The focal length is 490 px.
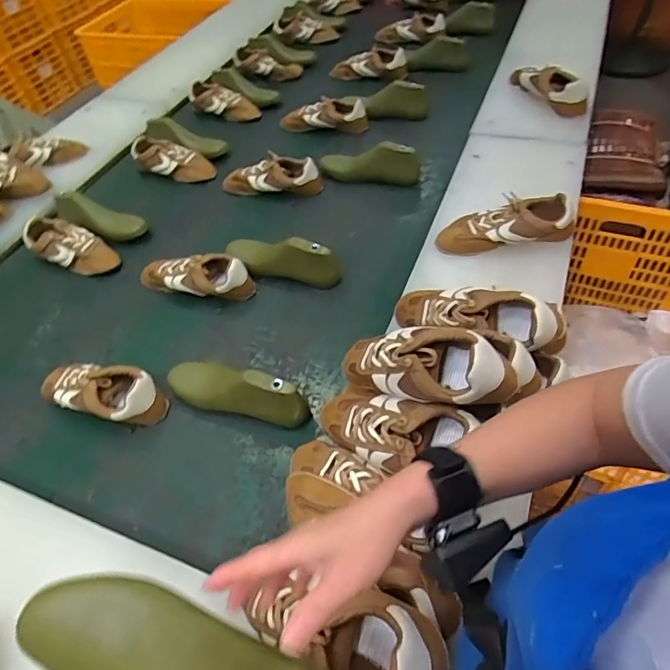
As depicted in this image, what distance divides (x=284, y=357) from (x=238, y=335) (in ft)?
0.324

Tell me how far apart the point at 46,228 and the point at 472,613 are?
1.044 m

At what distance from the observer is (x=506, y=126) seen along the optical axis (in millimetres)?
1104

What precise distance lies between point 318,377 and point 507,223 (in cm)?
40.1

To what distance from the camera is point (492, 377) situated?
494 millimetres

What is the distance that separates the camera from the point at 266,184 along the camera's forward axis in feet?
3.505

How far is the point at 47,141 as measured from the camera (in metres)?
1.172

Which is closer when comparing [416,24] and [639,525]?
[639,525]

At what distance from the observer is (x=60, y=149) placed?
3.818 feet

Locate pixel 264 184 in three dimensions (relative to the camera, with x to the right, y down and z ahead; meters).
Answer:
(-0.155, -0.329, 1.068)

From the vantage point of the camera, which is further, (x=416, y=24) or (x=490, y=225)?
(x=416, y=24)

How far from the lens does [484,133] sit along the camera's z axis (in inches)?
43.13

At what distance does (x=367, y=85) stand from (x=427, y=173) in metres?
0.539

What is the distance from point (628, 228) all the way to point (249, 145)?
0.955 metres

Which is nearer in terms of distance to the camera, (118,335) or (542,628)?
(542,628)

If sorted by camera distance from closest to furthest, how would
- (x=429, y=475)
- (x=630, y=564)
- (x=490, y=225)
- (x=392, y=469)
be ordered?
(x=630, y=564), (x=429, y=475), (x=392, y=469), (x=490, y=225)

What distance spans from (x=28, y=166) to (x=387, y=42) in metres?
1.123

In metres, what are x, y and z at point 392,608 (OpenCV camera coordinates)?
(0.049, 0.231, 0.411)

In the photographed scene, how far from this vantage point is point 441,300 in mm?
664

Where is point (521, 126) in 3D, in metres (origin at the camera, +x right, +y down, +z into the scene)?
(0.426, -0.476, 1.112)

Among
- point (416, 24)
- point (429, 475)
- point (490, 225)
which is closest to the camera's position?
point (429, 475)

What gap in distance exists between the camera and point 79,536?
0.600 metres

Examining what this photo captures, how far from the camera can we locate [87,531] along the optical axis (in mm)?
605
